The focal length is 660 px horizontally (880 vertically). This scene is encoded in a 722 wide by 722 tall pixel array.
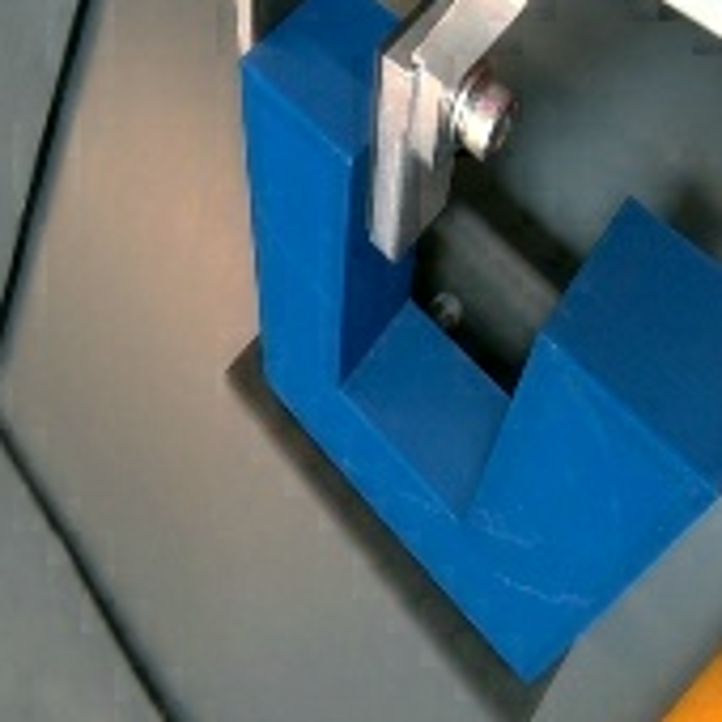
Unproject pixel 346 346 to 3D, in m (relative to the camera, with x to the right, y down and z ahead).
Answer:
(-0.004, -0.003, 0.167)

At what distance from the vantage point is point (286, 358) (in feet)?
0.617

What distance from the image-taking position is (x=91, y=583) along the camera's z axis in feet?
1.085

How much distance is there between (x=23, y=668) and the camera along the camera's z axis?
310mm

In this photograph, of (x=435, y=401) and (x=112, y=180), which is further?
(x=112, y=180)

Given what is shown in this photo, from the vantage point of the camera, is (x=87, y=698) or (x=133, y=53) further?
(x=87, y=698)

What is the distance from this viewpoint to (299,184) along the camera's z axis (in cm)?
13.8

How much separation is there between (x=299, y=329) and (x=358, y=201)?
0.046 metres

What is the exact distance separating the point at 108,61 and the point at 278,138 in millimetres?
183

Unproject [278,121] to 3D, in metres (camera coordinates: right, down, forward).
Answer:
(-0.017, -0.037, 0.132)

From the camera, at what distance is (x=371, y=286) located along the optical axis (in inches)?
6.32

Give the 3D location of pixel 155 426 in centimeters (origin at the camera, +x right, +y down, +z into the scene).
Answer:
(-9.3, 2.2, 29.4)

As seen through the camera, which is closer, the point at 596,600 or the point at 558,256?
the point at 596,600

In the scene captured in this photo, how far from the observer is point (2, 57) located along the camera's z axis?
275mm

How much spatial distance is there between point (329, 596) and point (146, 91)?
0.567 feet

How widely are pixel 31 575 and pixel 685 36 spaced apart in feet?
1.064

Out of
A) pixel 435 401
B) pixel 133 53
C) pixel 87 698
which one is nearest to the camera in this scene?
pixel 435 401

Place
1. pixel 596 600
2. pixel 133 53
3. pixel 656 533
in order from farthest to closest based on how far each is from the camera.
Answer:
pixel 133 53
pixel 596 600
pixel 656 533

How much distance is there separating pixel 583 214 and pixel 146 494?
0.690 ft

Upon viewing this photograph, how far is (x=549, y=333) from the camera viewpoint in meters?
0.109

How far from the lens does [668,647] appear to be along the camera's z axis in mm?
203

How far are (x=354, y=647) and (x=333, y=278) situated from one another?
0.473 feet

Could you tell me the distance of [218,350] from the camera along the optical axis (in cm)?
27.0
